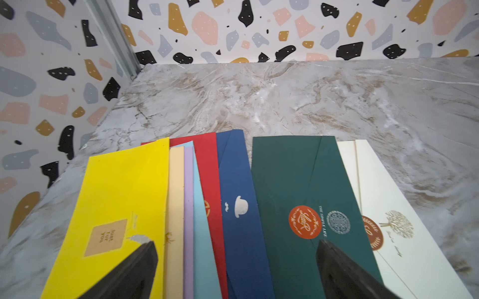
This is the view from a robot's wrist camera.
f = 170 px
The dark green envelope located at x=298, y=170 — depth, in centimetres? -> 20.2
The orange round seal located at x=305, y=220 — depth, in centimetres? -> 16.6
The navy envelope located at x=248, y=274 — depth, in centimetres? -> 14.1
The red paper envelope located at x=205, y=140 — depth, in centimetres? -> 23.8
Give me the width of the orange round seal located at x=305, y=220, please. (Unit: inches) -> 1.2
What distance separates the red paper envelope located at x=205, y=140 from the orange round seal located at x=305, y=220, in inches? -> 6.1
